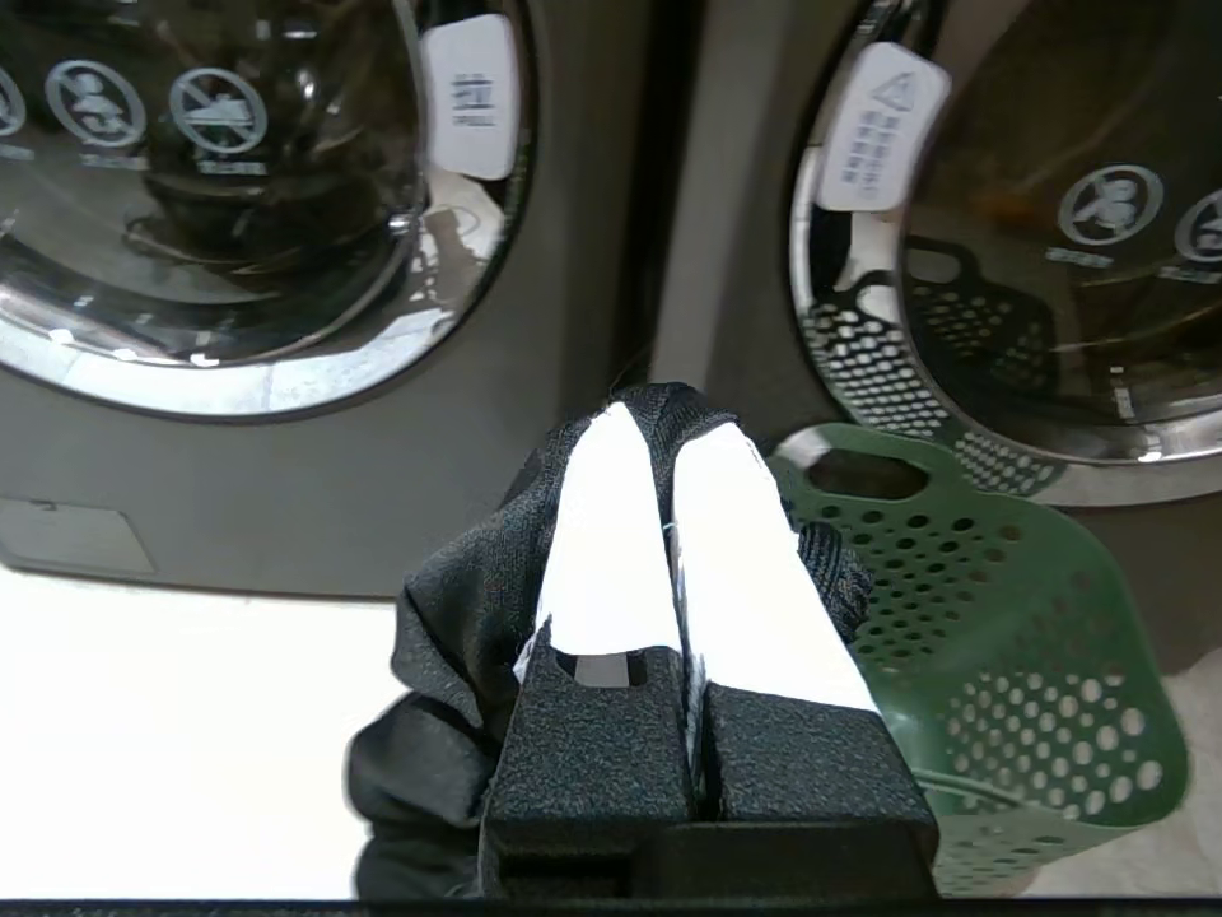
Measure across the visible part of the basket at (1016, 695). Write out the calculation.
Actual span ≈ 29.9 cm
Endpoints: (914, 440), (1079, 851)
Span in the image = √((1079 − 914)² + (851 − 440)²) = 443 px
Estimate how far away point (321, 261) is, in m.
0.59
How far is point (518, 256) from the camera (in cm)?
58.7
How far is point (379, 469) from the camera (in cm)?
74.6
